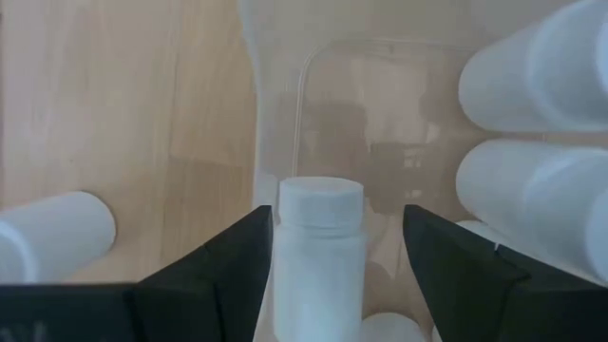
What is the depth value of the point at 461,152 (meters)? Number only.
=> 0.149
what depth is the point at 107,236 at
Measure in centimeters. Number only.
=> 16.2
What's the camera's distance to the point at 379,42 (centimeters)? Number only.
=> 14.4
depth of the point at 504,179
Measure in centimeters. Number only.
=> 11.1
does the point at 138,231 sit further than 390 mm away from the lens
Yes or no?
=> No
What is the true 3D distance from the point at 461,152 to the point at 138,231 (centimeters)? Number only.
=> 17.3
